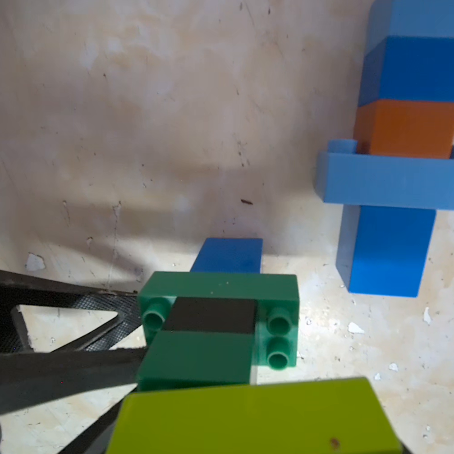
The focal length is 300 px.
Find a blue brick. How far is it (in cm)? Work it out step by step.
Location: (386, 235)
Opposite edges: (381, 295), (388, 207)
Apparent span = sqrt((388 - 381)^2 + (295 - 207)^2) = 88 px
True span: about 3.8 cm
Depth = focal length * true span / apparent span = 300 * 3.8 / 88 = 13.0 cm
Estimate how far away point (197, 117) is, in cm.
15.4
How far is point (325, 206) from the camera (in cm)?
16.2
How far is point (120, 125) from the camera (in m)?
0.16
